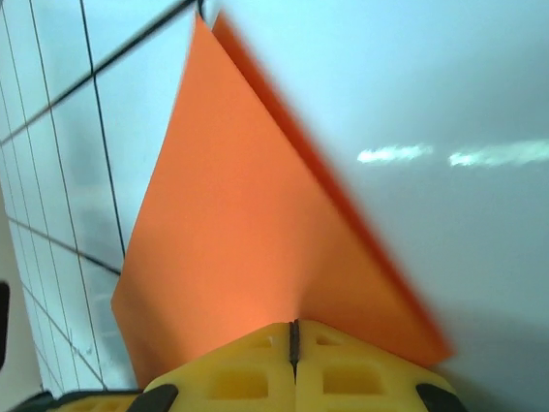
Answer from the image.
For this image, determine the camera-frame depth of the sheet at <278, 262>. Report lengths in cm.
9.8

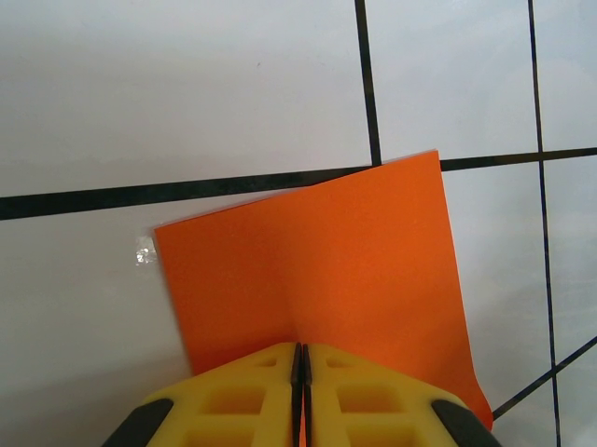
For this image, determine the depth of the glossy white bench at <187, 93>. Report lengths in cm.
8.1

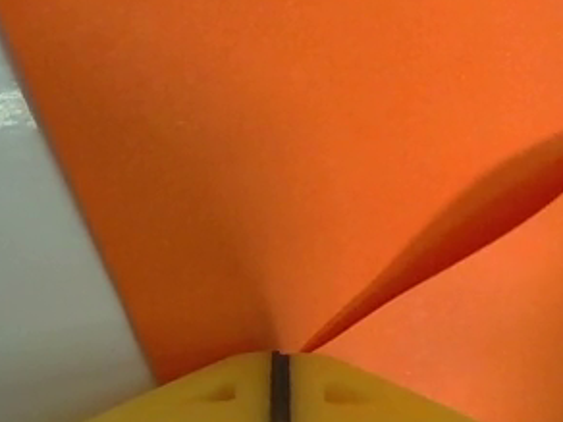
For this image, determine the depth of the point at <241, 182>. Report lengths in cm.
9.1

